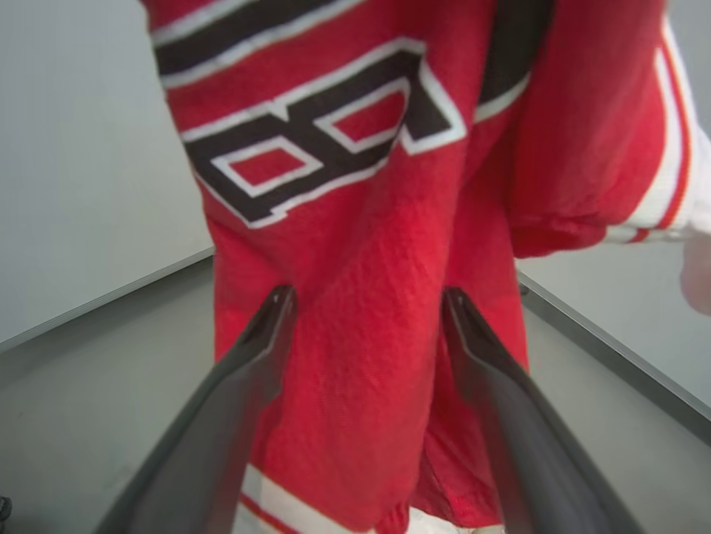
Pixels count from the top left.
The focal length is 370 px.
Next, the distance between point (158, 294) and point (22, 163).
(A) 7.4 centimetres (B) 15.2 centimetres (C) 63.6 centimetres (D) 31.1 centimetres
D
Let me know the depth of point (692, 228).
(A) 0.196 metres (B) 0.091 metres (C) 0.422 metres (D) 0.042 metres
B
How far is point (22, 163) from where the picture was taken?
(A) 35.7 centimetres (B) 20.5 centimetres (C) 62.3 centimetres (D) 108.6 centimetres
A
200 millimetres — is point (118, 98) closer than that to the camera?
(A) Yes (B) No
B
